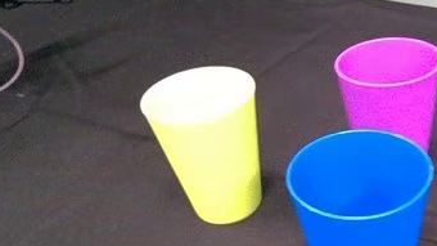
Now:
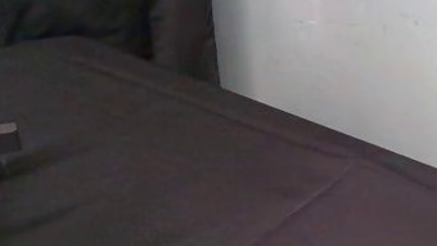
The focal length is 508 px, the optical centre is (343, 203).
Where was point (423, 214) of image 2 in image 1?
[409, 30]
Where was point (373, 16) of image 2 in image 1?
out of view
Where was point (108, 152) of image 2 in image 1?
[145, 24]
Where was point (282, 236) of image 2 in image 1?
[300, 53]
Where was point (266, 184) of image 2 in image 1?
[280, 28]
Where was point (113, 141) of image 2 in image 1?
[146, 17]
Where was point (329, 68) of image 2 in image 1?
out of view
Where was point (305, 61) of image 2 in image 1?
out of view
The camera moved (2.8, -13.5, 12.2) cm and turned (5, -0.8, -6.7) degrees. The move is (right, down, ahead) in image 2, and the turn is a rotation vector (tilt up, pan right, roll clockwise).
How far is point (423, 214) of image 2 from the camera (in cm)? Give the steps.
Same point in image 1: (409, 30)
Lens distortion: small
Without the rotation = (409, 30) rotated by (-5, 0.8, 6.7) degrees = (431, 87)
Parallax in y = 87 - 214 = -127 px
Pixels from centre = 87 - 203 = -116 px
Depth = (focal length * move down - pixels from centre * move ahead) / parallax = (508 * (-13.5) - (-116) * 12.2) / (-127) = (-6858 - (-1415.2)) / (-127) = -5442.8 / (-127) = 42.9 cm
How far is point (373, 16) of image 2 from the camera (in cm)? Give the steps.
Same point in image 1: out of view, so can't triangulate
Estimated depth ≈ 76.2 cm
